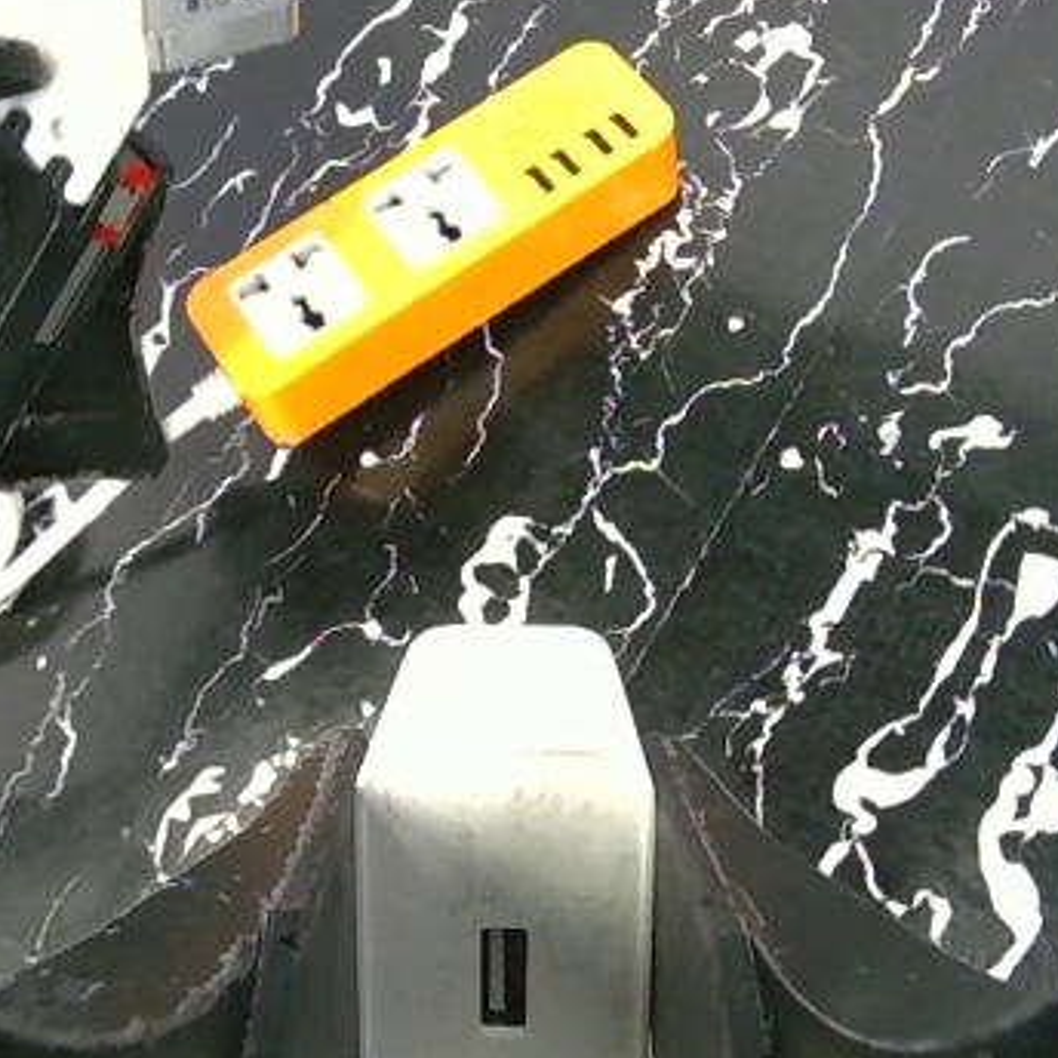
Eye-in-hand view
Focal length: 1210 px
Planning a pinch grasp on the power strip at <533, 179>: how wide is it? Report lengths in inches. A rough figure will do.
2
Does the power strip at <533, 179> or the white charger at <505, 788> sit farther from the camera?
power strip
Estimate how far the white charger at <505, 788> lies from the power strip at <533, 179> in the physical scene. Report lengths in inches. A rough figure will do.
11
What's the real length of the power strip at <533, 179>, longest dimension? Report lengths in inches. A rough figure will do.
6
